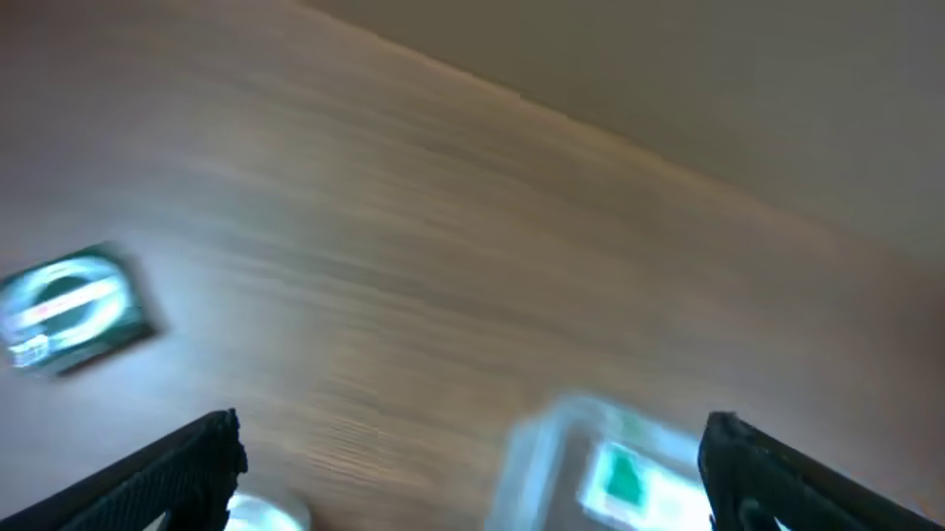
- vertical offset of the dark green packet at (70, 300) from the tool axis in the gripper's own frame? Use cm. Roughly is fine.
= 8 down
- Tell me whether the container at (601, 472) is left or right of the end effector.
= right
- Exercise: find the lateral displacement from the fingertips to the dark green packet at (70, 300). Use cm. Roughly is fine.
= 25 left
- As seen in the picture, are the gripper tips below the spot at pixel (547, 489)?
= no
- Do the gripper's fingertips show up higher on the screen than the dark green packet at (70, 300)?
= no
